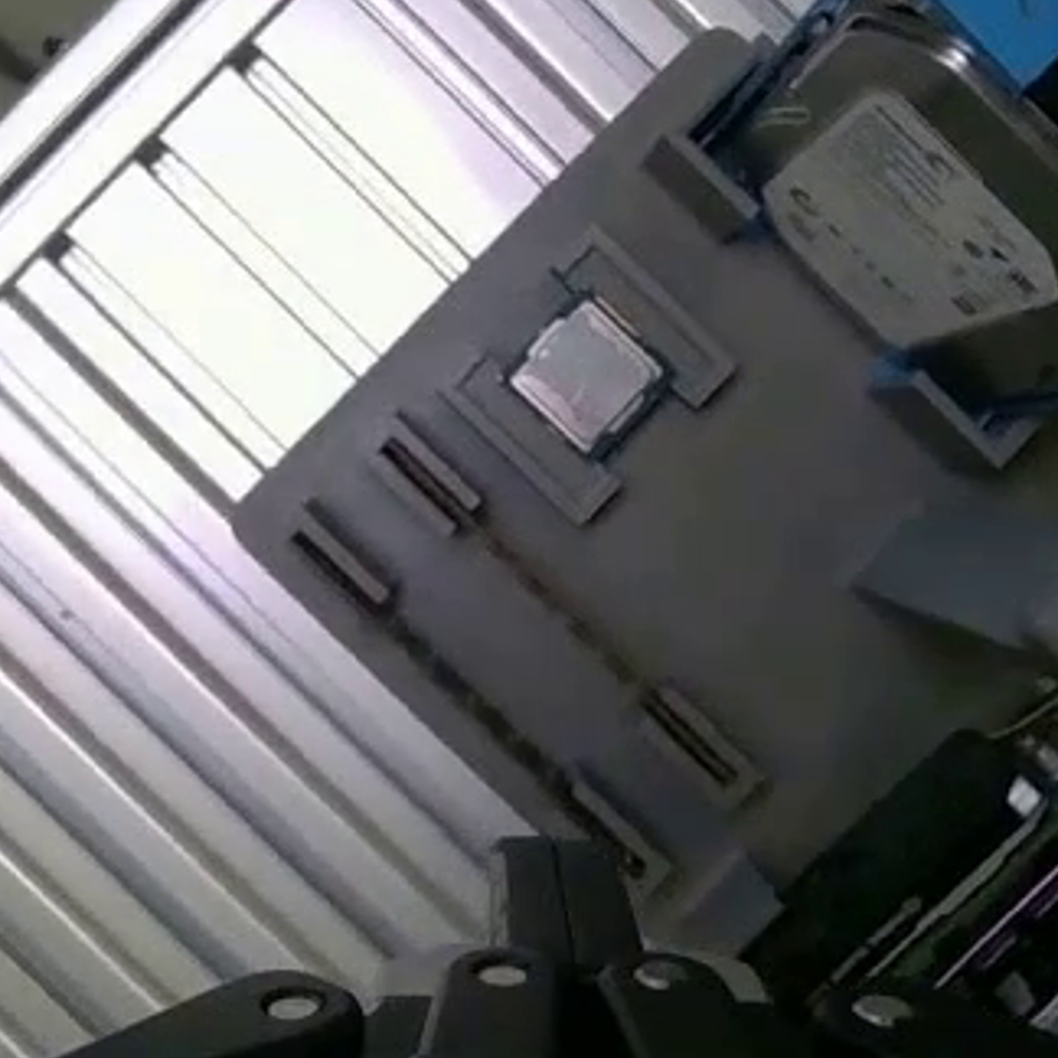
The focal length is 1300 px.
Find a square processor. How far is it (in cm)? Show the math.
Location: (586, 377)
Edge pixels: (543, 331), (631, 419)
Size in the image = √((631 − 543)² + (419 − 331)²) = 124 px
Actual size ≈ 3.5 cm
Depth = focal length × actual size ÷ size in the image = 1300 × 3.5 ÷ 124 = 36.7 cm
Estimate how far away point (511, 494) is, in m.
0.371
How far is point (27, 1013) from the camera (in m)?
0.387
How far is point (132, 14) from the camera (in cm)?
37.3
